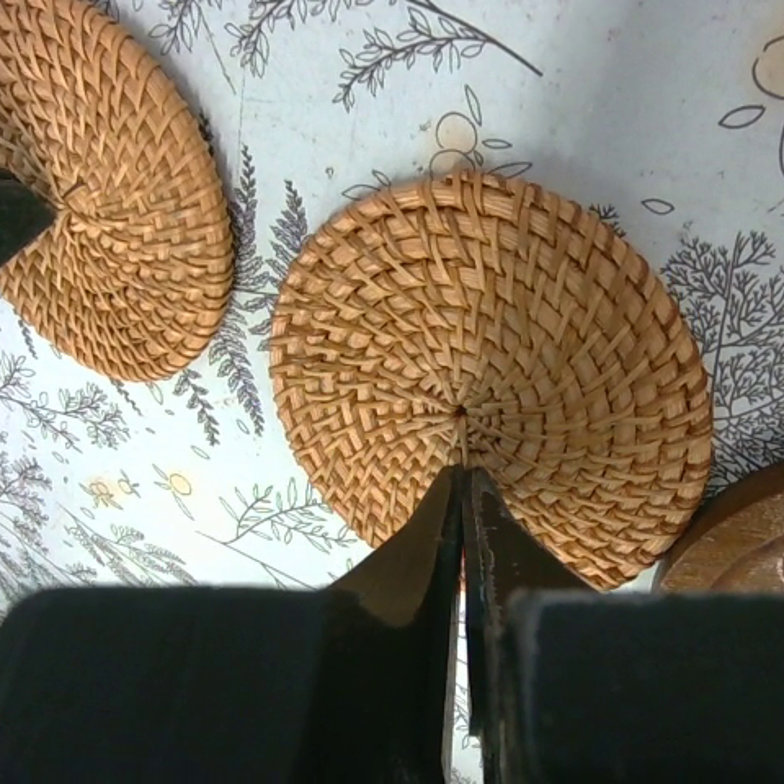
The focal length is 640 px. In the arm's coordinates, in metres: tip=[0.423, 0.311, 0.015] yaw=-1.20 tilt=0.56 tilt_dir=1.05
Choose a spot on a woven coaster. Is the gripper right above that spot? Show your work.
Woven coaster: at (467, 319)
Going straight down, the gripper lands at: (478, 460)
Error right in the picture ≈ 0.000 m
Error up in the picture ≈ 0.038 m
Picture right, in the arm's axes = (cos(yaw), sin(yaw)) = (cos(-1.20), sin(-1.20)) = (0.362, -0.932)
Picture up, in the arm's axes = (-sin(yaw), cos(yaw)) = (0.932, 0.362)
Move = error right × picture right + error up × picture up = 0.000 × (0.362, -0.932) + 0.038 × (0.932, 0.362) = (0.035, 0.014) m
Goal = tip + move = (0.423, 0.311) + (0.035, 0.014) = (0.458, 0.325) m
Distance to move = √(0.035² + 0.014²) = 0.038 m
Lined up (within 0.02 m)? 0.038 ≥ 0.02, so no
